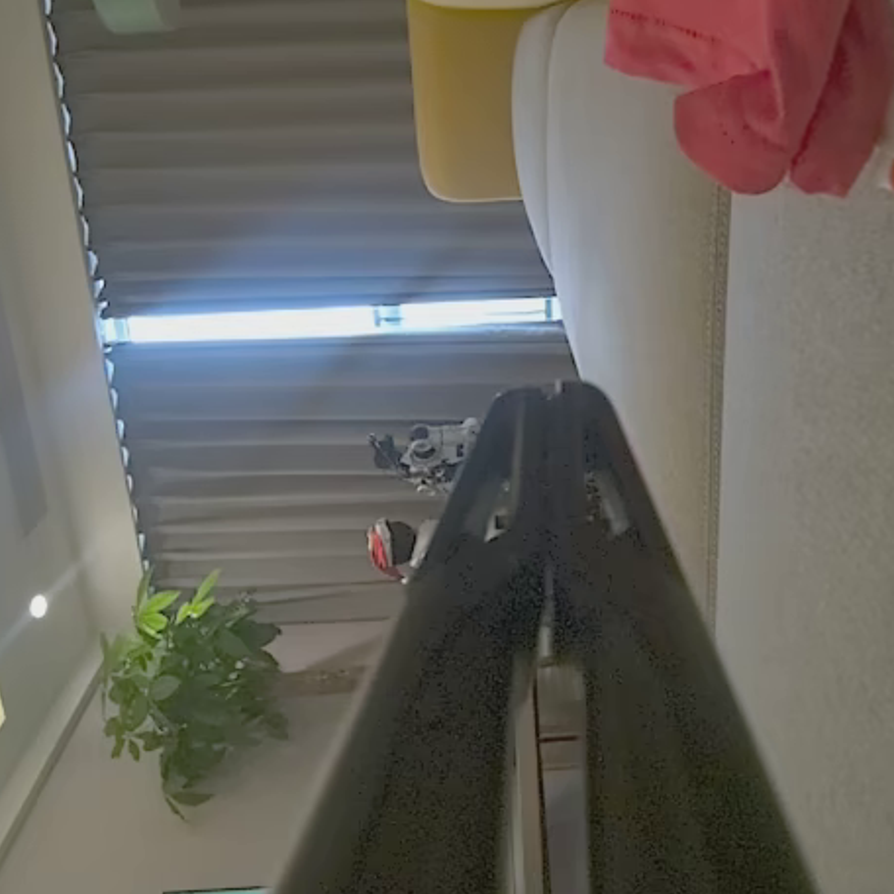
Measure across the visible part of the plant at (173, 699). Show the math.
Actual size ≈ 71.3 cm
Endpoints: (114, 755), (259, 620)
Apparent size = √((259 - 114)² + (755 - 620)²) = 198 px
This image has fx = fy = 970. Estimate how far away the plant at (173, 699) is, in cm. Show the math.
Depth = focal length · actual size / apparent size = 970 · 71.3 / 198 = 349.3 cm
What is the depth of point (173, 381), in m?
4.070
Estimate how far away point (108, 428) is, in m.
4.065
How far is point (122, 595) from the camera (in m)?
4.330
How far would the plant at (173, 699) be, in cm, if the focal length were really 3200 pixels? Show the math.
Depth = focal length · actual size / apparent size = 3200 · 71.3 / 198 = 1152.3 cm
